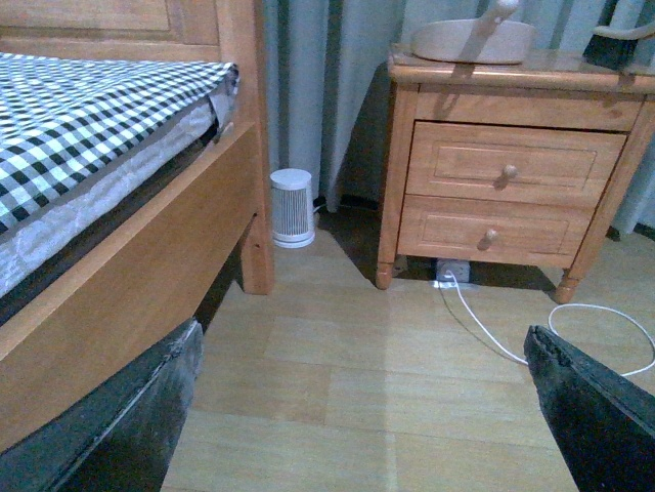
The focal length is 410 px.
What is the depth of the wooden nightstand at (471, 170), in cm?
78.0
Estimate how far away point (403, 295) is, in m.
0.958
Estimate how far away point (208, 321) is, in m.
0.868
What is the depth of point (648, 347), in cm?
79.8
